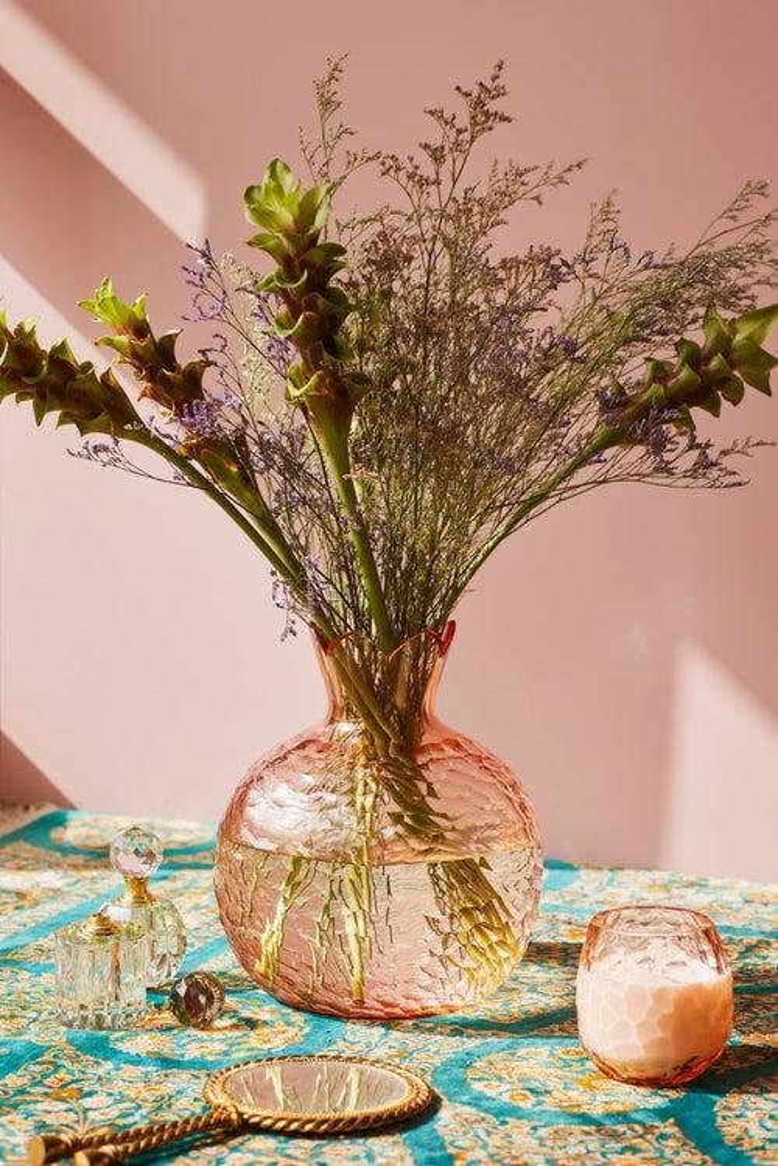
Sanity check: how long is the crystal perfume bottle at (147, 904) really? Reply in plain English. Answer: The overall length of the crystal perfume bottle at (147, 904) works out to 9 cm.
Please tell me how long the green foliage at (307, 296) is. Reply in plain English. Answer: Taking its longest dimension, the green foliage at (307, 296) measures about 15 cm.
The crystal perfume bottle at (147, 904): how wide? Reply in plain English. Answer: To fit around the crystal perfume bottle at (147, 904), the fingers should spread 4 cm.
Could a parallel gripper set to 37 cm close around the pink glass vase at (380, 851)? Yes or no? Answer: Yes.
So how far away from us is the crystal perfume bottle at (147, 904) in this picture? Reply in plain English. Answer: The range from the camera to the crystal perfume bottle at (147, 904) is 128 cm.
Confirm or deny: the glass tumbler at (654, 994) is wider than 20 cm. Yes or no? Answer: No.
